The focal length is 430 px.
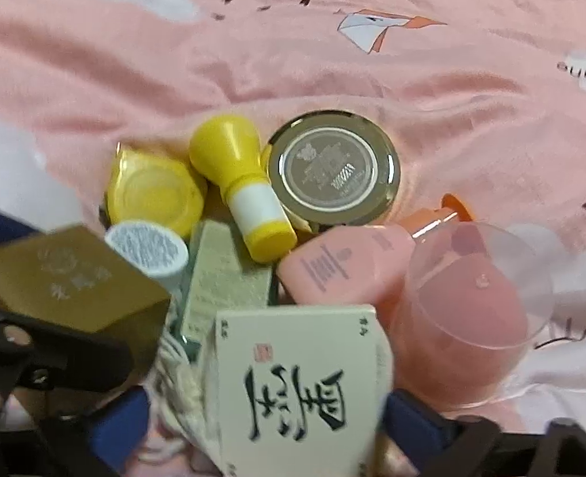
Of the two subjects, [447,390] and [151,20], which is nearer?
[447,390]

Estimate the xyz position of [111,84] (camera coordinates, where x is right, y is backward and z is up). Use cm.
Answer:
(-12.0, -26.0, 10.7)

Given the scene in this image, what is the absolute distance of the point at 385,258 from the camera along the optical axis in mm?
189

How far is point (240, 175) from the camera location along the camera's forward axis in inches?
8.27

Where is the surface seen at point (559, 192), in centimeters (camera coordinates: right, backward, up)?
(15.1, -21.0, 3.0)

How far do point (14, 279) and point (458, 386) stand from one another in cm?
16.6

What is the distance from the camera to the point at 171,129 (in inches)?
9.52

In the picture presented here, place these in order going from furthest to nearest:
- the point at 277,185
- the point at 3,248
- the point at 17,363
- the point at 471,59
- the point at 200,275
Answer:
1. the point at 471,59
2. the point at 277,185
3. the point at 200,275
4. the point at 3,248
5. the point at 17,363

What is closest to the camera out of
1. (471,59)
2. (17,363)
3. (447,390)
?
(17,363)

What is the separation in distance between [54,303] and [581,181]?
0.270 metres

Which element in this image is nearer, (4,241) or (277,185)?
(4,241)

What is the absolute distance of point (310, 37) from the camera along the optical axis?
352mm

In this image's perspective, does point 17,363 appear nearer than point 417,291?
Yes

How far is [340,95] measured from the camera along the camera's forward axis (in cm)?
27.8

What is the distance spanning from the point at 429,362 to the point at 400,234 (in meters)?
0.069

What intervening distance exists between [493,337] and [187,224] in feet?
0.503

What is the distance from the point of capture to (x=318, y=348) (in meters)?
0.148

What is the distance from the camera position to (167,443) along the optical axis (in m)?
0.150

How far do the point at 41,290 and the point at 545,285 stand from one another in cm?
19.1

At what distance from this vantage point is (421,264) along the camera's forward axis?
0.542ft

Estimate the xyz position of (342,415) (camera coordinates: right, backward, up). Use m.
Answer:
(0.018, -0.144, -0.062)

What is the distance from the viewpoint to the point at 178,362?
0.157 metres

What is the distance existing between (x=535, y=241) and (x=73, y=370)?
8.56 inches
